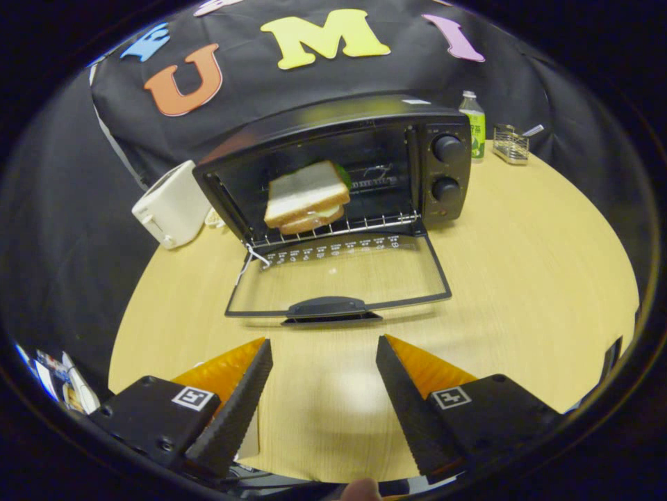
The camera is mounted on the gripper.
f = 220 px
Quick one: depth of the point at (290, 130) in inches?
=> 8
what depth is the point at (201, 348) at
Report lengths in inches.
=> 9
What's the range from the camera to the point at (379, 273) in inches?
=> 11
What's the distance from my viewpoint to the point at (250, 330) in inches?
=> 10
